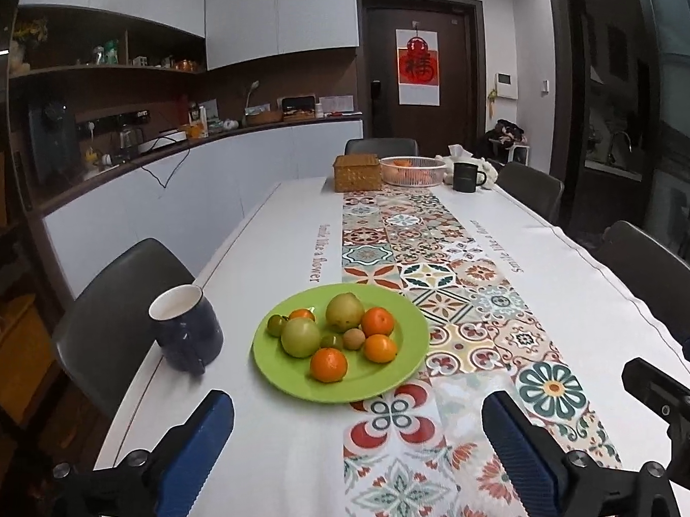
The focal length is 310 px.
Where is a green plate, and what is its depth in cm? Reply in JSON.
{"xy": [368, 378], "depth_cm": 33.3}
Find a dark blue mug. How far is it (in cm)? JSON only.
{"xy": [184, 321], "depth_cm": 32.6}
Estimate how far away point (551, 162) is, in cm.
163.0
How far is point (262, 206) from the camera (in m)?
0.949
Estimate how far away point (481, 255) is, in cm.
58.9
